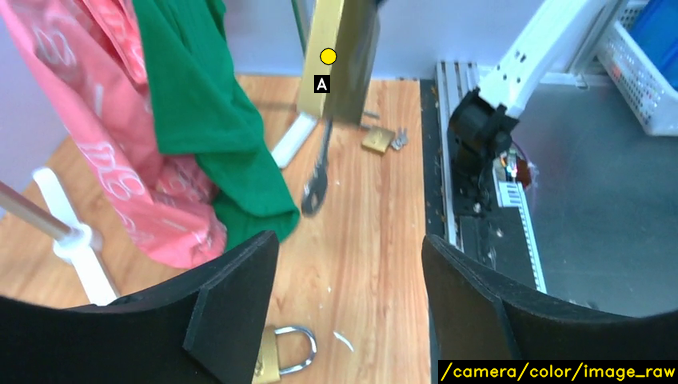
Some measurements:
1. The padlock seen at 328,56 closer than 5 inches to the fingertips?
Yes
